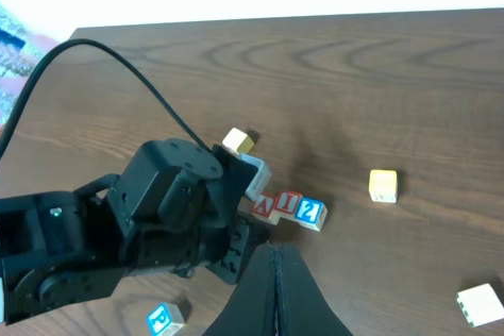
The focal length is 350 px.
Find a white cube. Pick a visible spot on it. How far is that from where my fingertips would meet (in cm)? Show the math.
Where the fingertips would meet: at (270, 269), depth: about 9.5 cm
White cube: at (479, 300), depth: about 32.5 cm
Forward = object depth - fingertip depth = 32.5 - 9.5 = 23.0 cm
Right of the fingertips: about 19.8 cm
Down from the fingertips: about 11.5 cm
Straight-line distance = sqrt(forward^2 + right^2 + down^2) = sqrt(23.0^2 + 19.8^2 + 11.5^2) = 32.5 cm
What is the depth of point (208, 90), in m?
0.644
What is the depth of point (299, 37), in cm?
63.1
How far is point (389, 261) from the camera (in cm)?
39.5
